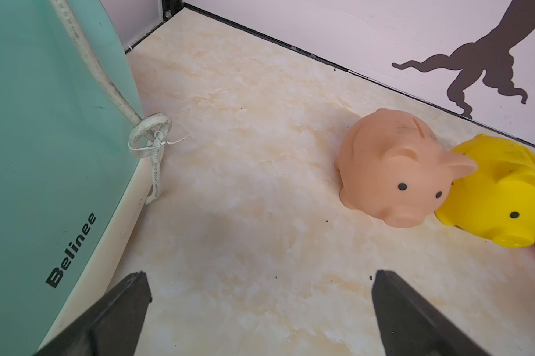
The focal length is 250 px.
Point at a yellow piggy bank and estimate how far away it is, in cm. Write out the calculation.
Position in the image: (507, 202)
Edge pixels: (497, 243), (532, 152)
Size in the image = √((532 − 497)² + (243 − 152)²) = 97 px
Actual size ≈ 9.9 cm
Distance from the camera = focal length × actual size ÷ size in the image = 250 × 9.9 ÷ 97 = 25.5 cm
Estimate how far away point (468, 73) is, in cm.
46.4
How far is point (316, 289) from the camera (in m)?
0.236
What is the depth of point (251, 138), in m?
0.329
